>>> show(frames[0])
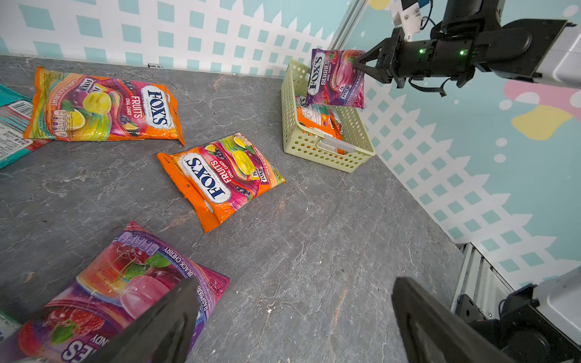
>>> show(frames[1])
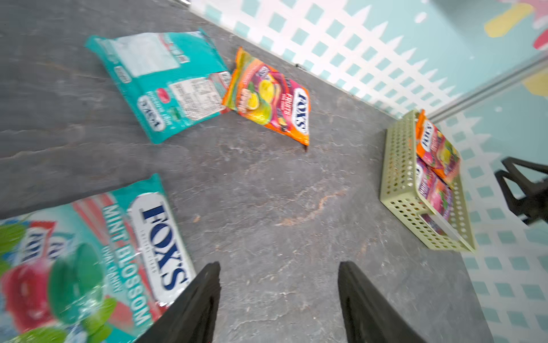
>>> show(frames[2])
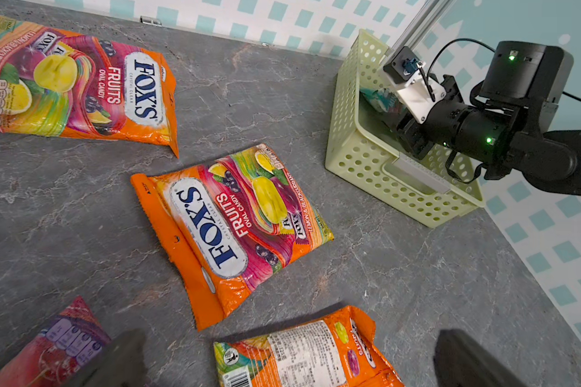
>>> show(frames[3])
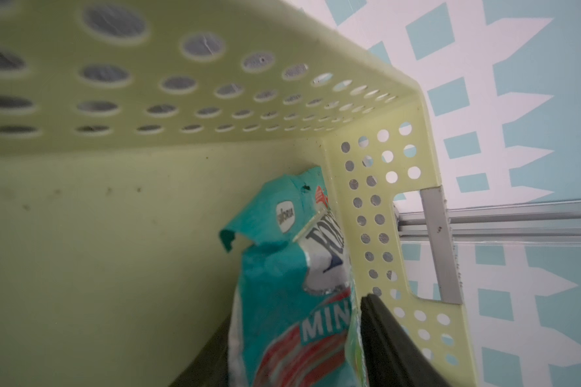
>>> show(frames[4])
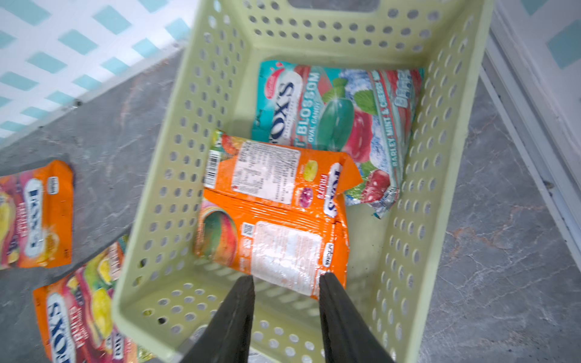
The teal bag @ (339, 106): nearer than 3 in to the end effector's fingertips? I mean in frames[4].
No
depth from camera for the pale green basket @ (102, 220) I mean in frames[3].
The camera is separated from the pale green basket @ (102, 220) by 3.0 in.
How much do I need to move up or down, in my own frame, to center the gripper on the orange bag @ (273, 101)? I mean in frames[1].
On the wrist cam picture, the orange bag @ (273, 101) is away from where the fingers aim, vertically, by 1.3 in up.
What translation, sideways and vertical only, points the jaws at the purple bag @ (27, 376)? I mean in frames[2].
For a straight-on approach to the purple bag @ (27, 376), shift the end effector 5.3 in to the left and 2.6 in down.
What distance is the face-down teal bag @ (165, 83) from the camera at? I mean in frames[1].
By my estimate, the face-down teal bag @ (165, 83) is 9.4 in from the camera.
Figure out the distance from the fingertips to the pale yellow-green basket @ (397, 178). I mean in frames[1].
Distance from the fingertips to the pale yellow-green basket @ (397, 178): 16.5 in.
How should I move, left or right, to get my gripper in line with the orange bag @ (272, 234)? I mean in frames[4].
Compared with the jaws, the orange bag @ (272, 234) is off to the left.
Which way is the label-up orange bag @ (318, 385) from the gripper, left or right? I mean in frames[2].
With respect to the fingers, the label-up orange bag @ (318, 385) is located on the right.
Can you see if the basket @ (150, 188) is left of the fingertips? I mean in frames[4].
Yes
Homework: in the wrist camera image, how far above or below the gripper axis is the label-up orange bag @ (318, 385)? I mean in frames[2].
In the end effector frame, the vertical misalignment between the approach axis and the label-up orange bag @ (318, 385) is 6.1 in down.
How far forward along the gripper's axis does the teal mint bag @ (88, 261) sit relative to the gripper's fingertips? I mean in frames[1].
The teal mint bag @ (88, 261) lies ahead of the gripper tips, along the gripper axis, by 1.7 in.
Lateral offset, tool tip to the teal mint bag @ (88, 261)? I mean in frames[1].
Measured sideways from the fingers, the position of the teal mint bag @ (88, 261) is 6.0 in to the left.
